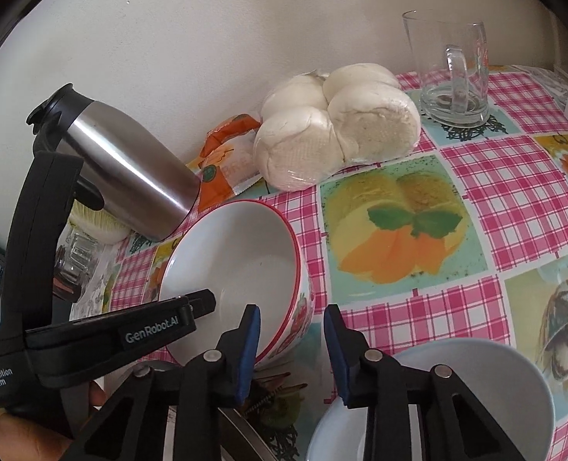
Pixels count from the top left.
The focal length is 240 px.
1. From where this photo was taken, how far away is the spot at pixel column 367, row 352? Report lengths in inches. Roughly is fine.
The spot at pixel column 367, row 352 appears at a camera distance of 3 in.
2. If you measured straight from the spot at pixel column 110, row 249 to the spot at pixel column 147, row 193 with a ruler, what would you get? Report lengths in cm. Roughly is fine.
The actual distance between the spot at pixel column 110, row 249 and the spot at pixel column 147, row 193 is close to 28 cm.
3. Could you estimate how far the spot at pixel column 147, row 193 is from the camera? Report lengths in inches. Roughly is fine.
The spot at pixel column 147, row 193 lies at roughly 11 in from the camera.
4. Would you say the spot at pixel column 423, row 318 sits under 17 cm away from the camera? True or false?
true
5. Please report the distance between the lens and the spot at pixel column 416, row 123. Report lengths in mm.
Seen from the camera, the spot at pixel column 416, row 123 lies at a depth of 154 mm.
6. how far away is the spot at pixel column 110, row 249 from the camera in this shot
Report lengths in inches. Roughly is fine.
Relative to the camera, the spot at pixel column 110, row 249 sits at a depth of 17 in.
